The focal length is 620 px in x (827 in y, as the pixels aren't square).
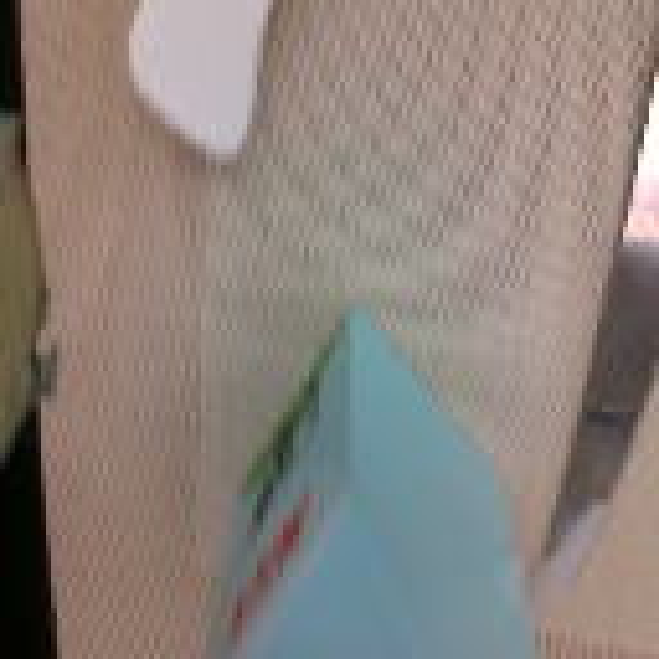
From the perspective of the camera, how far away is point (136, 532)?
0.18 metres

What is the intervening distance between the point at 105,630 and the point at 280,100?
126mm

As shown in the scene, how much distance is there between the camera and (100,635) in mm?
188

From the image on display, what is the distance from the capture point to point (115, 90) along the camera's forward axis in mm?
152

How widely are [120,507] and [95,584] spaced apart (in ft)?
0.07

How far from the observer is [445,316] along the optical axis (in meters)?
0.16

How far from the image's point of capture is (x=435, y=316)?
6.35 inches

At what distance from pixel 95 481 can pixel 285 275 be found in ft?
0.23

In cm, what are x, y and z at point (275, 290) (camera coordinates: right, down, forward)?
(-1.4, -0.9, 16.0)

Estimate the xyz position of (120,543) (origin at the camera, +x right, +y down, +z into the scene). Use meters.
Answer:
(-0.060, 0.045, 0.181)

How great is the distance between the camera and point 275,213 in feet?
0.51

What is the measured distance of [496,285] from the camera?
0.16 m

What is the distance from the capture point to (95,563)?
0.18 meters

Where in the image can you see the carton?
(373, 517)

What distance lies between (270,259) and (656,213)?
0.311ft
